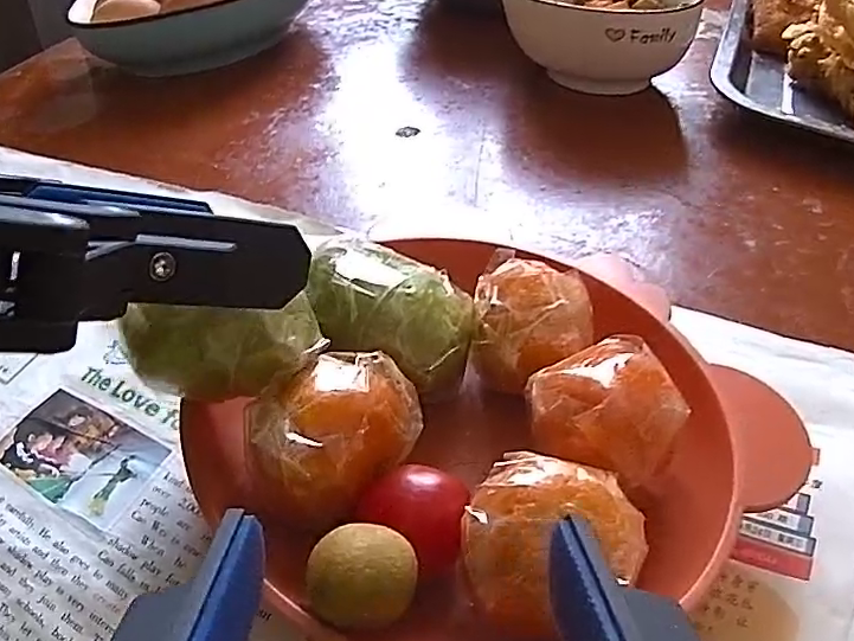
With the small brown-green fruit seen at <363, 576> as the destination, does the white bowl seen at <603, 40> travel closer to the camera or farther from the camera?
Closer.
width of the small brown-green fruit seen at <363, 576> less than 0.4 inches? Yes or no?
No.
which way does the orange bowl seen at <710, 425> need to move to get to the wrapped green fruit seen at <396, 301>? left or right?
Left.
For a robot that picked up the small brown-green fruit seen at <363, 576>, which way would it carry it to reach the orange bowl seen at <710, 425>, left or right in the frame?
Right.
hey, in this photo is the orange bowl seen at <710, 425> on the left or right side of the red tomato seen at <416, 508>?
Right.
Imagine someone sliding the white bowl seen at <603, 40> over to the small brown-green fruit seen at <363, 576>. Right or left, in the image?
Left.
The white bowl seen at <603, 40> stays put while the wrapped green fruit seen at <396, 301> is moved to it. Is that move closer to the camera or farther from the camera?
Farther.
